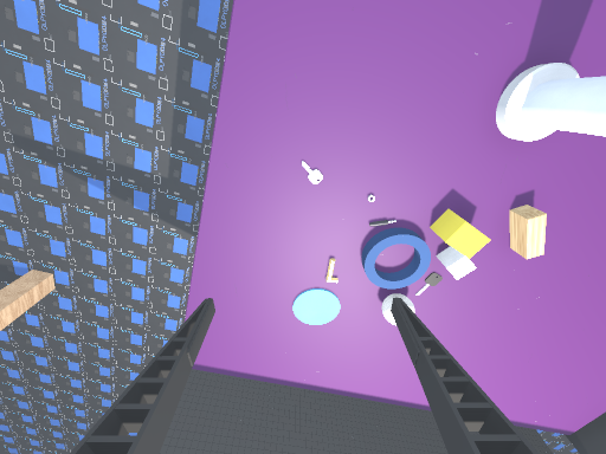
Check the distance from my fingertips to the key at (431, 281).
Approximately 42.2 centimeters
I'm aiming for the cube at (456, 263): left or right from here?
Right
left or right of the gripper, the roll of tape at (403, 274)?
Right
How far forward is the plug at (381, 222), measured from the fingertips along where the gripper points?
Approximately 27.0 centimeters
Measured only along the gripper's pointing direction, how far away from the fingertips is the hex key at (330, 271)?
Approximately 26.7 centimeters
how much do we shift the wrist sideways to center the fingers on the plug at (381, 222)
Right: 12.7 centimeters
